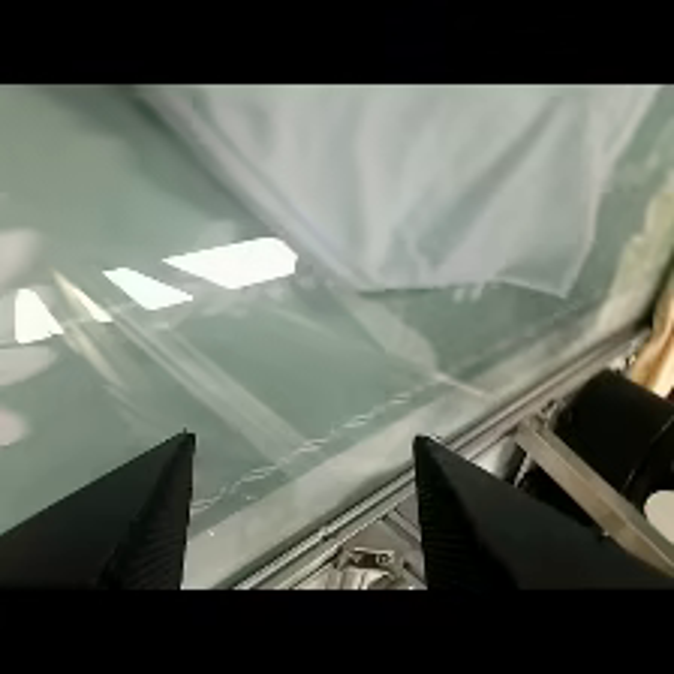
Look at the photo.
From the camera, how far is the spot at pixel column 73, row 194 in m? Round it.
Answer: 0.19 m
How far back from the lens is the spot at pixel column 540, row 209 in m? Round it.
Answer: 0.41 m
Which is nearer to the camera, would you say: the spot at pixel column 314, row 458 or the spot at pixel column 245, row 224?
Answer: the spot at pixel column 245, row 224
